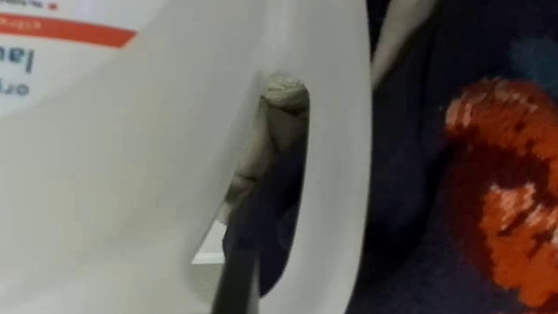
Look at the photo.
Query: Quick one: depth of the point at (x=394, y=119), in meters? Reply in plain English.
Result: The range from the camera to the point at (x=394, y=119) is 0.300 meters.
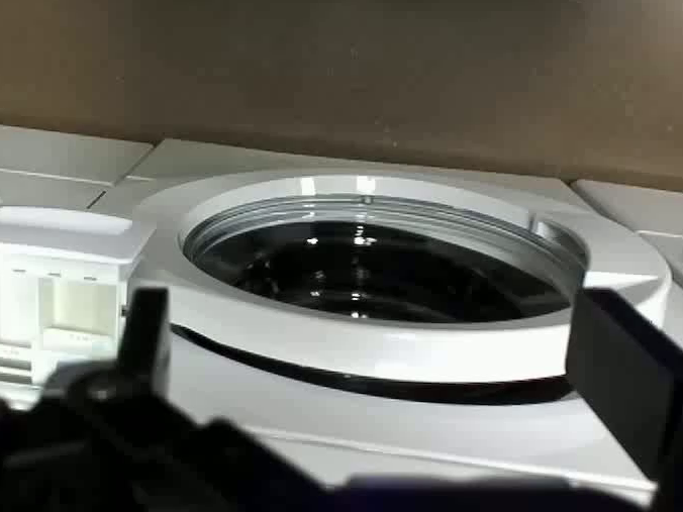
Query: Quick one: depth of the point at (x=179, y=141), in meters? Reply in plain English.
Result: The range from the camera to the point at (x=179, y=141) is 1.236 meters.
